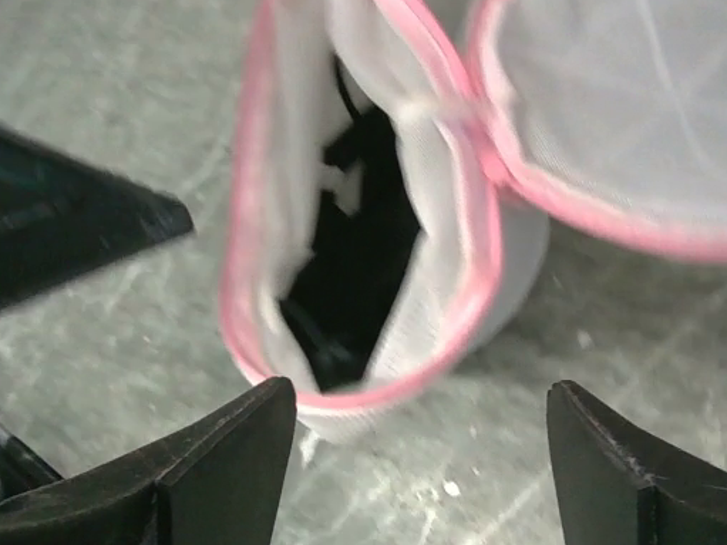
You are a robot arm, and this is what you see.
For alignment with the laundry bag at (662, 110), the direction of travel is right.
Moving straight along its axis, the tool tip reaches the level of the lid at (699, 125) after 14.7 cm.
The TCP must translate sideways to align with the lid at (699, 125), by 11.2 cm to the right.
